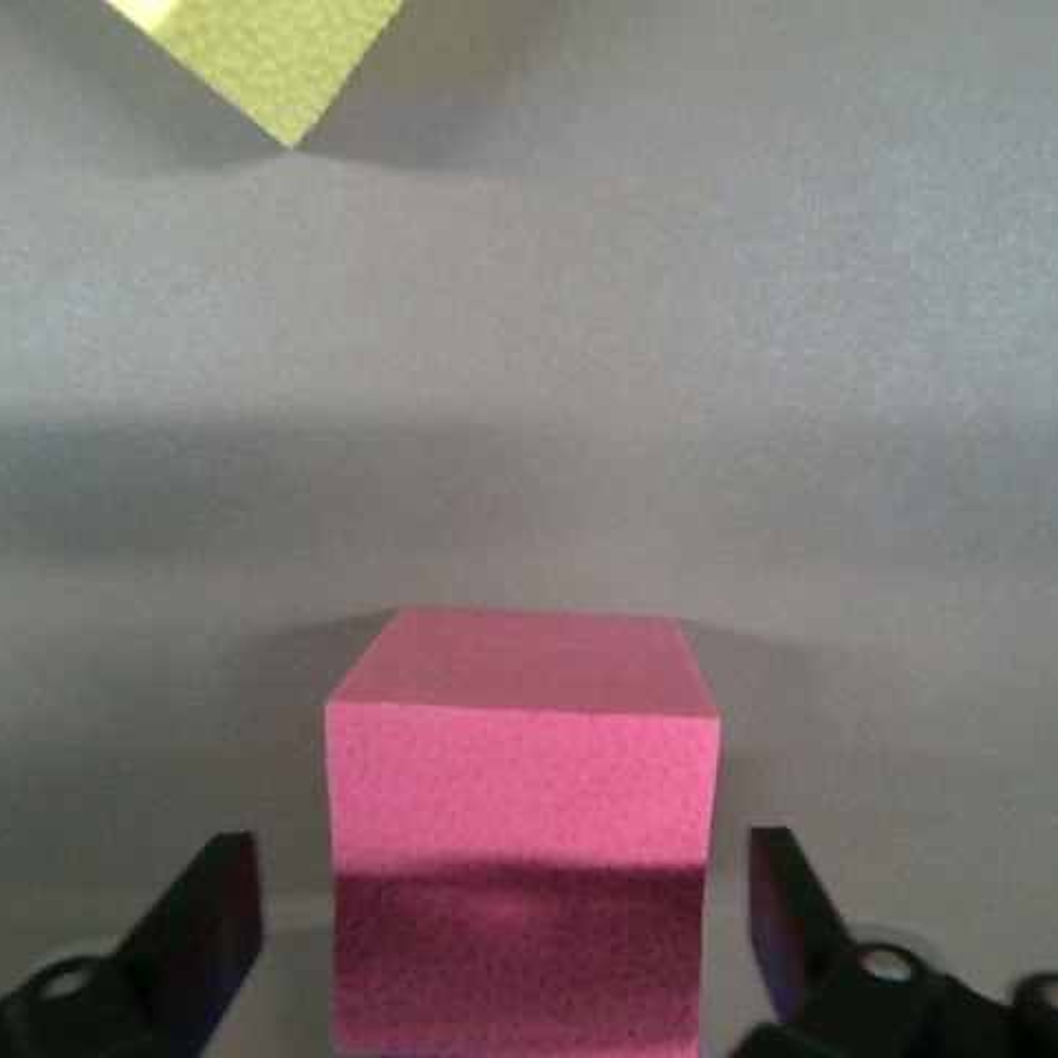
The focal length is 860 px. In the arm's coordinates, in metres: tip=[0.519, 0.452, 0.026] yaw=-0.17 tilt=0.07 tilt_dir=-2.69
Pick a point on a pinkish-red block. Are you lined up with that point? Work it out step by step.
Pinkish-red block: pixel (521, 759)
Spot straight below the gripper: (507, 842)
Gap right in the image: about 0.007 m
Gap up in the image: about 0.033 m
Image right, in the arm's axes = (cos(yaw), sin(yaw)) = (cos(-0.17), sin(-0.17)) = (0.986, -0.169)
Image up, in the arm's axes = (-sin(yaw), cos(yaw)) = (0.169, 0.986)
Move = gap right * image right + gap up * image up = 0.007 * (0.986, -0.169) + 0.033 * (0.169, 0.986) = (0.012, 0.031) m
New position = tip + move = (0.519, 0.452) + (0.012, 0.031) = (0.531, 0.483) m
Distance to move = sqrt(0.012^2 + 0.031^2) = 0.033 m
Lined up (within 0.02 m)? 0.033 >= 0.02, so no
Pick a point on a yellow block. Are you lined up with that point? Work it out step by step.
Yellow block: pixel (276, 56)
Spot straight below the gripper: (507, 842)
Gap right in the image: about -0.034 m
Gap up in the image: about 0.141 m
Image right, in the arm's axes = (cos(yaw), sin(yaw)) = (cos(-0.17), sin(-0.17)) = (0.986, -0.169)
Image up, in the arm's axes = (-sin(yaw), cos(yaw)) = (0.169, 0.986)
Move = gap right * image right + gap up * image up = -0.034 * (0.986, -0.169) + 0.141 * (0.169, 0.986) = (-0.010, 0.145) m
New position = tip + move = (0.519, 0.452) + (-0.010, 0.145) = (0.509, 0.597) m
Distance to move = sqrt((-0.010)^2 + 0.145^2) = 0.145 m
Lined up (within 0.02 m)? 0.145 >= 0.02, so no
